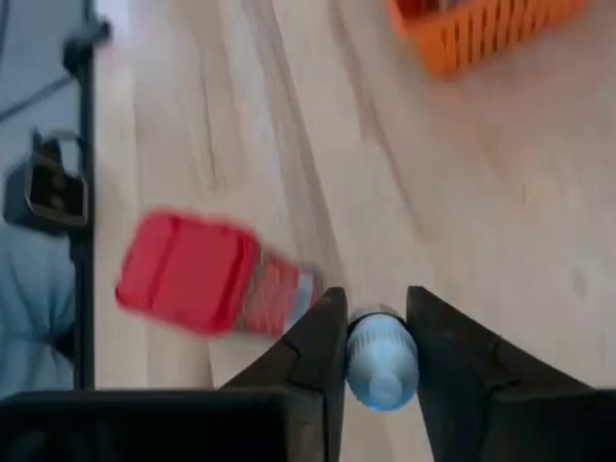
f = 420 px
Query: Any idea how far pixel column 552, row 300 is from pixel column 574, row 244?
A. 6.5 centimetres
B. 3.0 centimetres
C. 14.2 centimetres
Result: B.
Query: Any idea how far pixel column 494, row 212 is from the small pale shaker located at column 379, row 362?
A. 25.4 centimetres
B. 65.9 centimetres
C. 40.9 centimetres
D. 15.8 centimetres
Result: D.
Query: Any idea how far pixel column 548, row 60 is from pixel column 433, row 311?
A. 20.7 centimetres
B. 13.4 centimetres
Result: A.
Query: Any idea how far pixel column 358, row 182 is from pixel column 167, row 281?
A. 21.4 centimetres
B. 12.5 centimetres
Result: B.
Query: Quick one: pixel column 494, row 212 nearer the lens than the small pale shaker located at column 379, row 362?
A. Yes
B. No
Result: B.
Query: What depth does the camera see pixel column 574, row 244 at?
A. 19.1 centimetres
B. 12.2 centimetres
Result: A.
